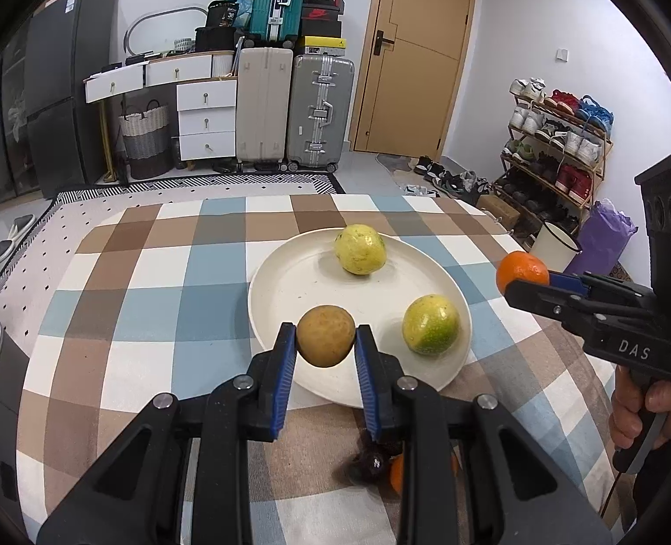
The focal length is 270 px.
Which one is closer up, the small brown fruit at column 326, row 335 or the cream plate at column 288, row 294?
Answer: small brown fruit
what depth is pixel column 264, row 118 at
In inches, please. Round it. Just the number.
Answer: 62
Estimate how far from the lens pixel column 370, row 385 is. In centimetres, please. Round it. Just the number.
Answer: 8
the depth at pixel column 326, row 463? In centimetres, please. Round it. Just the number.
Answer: 19
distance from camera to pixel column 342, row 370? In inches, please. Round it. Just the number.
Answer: 10
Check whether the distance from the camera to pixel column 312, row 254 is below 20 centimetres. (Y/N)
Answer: N
